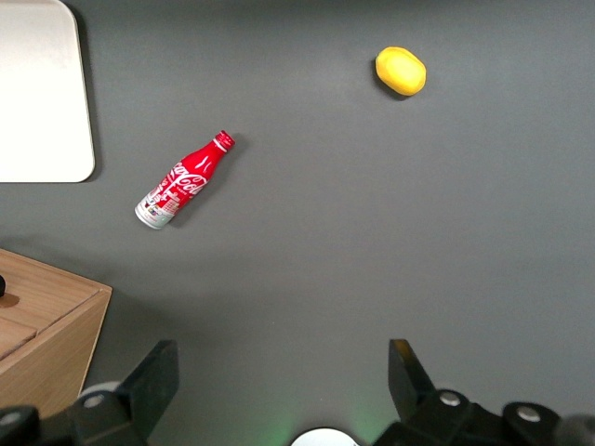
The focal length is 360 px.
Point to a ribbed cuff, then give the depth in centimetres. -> can't see any ribbed cuff
Does the tray lie beyond 90 centimeters of the camera? -> no
